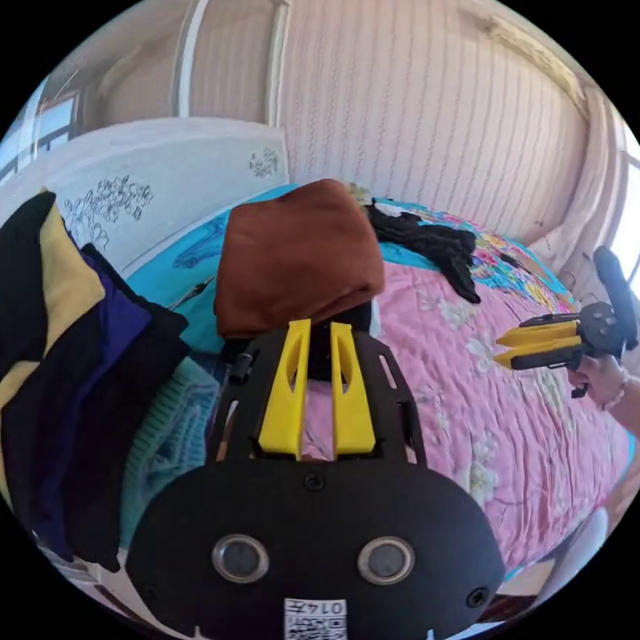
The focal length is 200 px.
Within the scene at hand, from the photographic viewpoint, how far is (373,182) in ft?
4.553

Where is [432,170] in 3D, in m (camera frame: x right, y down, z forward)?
(0.861, -1.158, 1.183)

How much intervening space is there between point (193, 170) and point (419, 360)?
0.953m

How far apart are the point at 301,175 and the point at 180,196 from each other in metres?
1.219

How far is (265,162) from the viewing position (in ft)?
3.425

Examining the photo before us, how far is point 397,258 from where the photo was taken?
2.150ft

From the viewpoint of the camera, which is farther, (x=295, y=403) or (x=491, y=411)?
(x=491, y=411)

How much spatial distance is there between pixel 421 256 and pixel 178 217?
0.901m

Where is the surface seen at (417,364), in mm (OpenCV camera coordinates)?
(179, 81, 344)

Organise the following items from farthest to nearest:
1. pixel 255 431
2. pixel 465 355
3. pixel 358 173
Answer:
pixel 358 173 → pixel 465 355 → pixel 255 431

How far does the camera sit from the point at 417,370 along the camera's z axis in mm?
336

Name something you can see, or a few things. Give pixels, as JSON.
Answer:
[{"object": "pants", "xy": [297, 255]}]

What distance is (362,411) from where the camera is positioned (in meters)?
0.071

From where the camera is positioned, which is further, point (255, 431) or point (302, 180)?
point (302, 180)

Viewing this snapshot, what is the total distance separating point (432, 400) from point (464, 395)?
7.6 centimetres

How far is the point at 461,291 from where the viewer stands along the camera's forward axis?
0.526 metres

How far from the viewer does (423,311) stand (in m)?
0.453

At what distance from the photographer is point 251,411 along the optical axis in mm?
69
